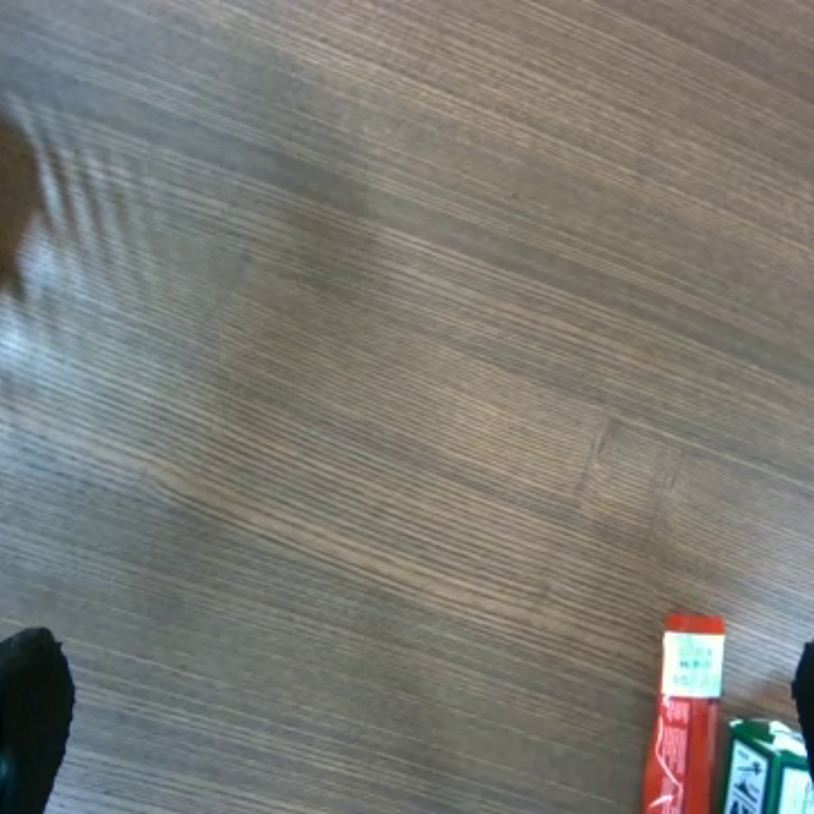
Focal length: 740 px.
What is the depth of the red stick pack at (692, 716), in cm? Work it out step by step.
True size ≈ 2.6 cm
Edge pixels: (656, 713), (717, 718)
Size in the image = √((717 - 656)² + (718 - 713)²) = 61 px
Distance from the camera = focal length · true size / size in the image = 740 · 2.6 / 61 = 31.5 cm
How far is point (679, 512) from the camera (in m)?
0.318
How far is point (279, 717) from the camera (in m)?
0.278
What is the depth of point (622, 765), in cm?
29.9
